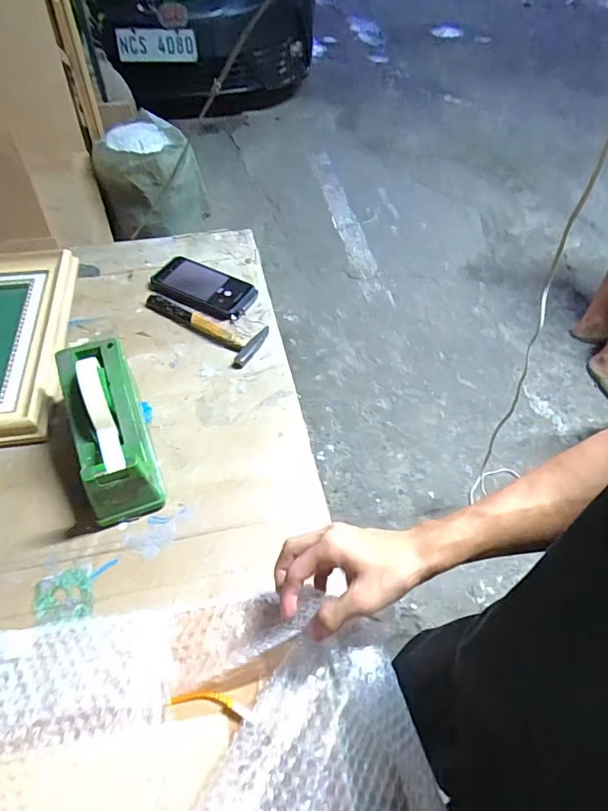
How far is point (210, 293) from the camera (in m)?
0.754
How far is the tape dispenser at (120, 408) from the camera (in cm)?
54.8
